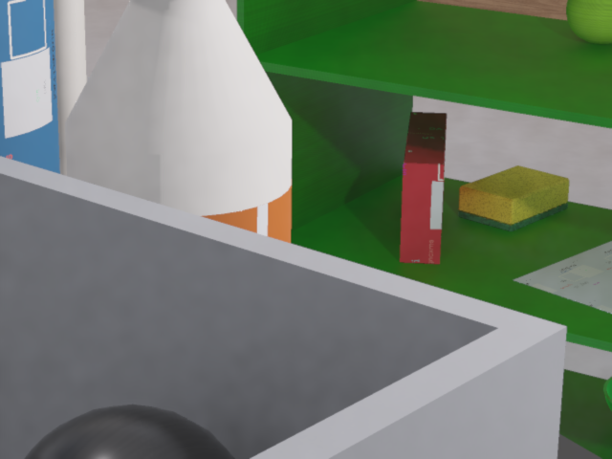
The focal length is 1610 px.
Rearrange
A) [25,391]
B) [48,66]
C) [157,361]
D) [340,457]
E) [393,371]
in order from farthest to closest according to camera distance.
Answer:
[48,66]
[25,391]
[157,361]
[393,371]
[340,457]

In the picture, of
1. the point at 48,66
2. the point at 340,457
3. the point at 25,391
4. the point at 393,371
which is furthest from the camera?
the point at 48,66

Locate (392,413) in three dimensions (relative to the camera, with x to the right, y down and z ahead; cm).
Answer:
(1.5, 3.2, 28.2)

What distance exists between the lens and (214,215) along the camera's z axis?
432 millimetres

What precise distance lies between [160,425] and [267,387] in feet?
0.106

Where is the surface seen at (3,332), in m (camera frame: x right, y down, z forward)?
(-0.080, 0.027, 0.426)

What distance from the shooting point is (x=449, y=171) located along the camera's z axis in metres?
2.912

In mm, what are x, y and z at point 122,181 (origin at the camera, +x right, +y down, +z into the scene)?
(-49, -13, 430)

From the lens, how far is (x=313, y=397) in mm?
357

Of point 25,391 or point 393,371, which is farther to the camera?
point 25,391

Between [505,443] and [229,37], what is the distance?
6.58 inches

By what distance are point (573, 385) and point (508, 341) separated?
1324 mm

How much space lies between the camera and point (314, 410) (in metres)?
0.358

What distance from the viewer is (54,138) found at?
525 mm

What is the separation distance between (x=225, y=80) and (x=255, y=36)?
37.71 inches

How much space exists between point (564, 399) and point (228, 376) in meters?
1.244

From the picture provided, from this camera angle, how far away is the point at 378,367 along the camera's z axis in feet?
1.124

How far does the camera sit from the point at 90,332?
0.403m

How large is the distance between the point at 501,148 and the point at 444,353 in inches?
108.36

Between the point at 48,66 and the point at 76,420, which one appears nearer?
the point at 76,420

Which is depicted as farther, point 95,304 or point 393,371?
point 95,304

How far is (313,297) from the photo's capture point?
35.0cm

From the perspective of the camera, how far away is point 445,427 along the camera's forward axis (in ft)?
0.960
